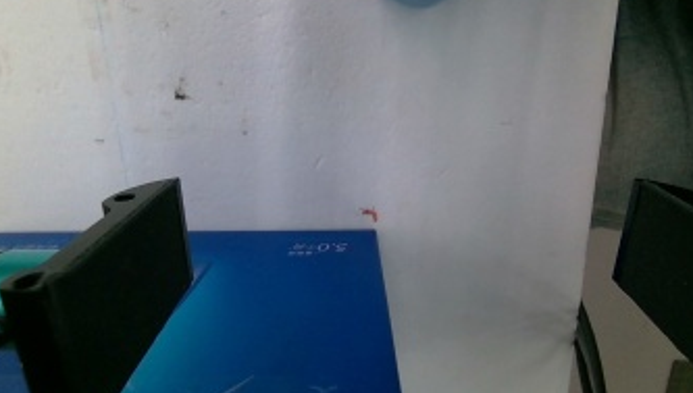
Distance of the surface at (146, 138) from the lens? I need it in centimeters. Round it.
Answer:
roughly 28 cm
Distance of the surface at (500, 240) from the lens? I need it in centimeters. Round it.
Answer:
roughly 30 cm
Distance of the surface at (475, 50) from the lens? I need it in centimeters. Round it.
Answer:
roughly 26 cm
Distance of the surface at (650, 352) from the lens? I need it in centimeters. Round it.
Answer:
roughly 106 cm
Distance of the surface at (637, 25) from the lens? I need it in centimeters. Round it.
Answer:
roughly 34 cm
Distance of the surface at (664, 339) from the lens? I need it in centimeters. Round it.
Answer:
roughly 105 cm
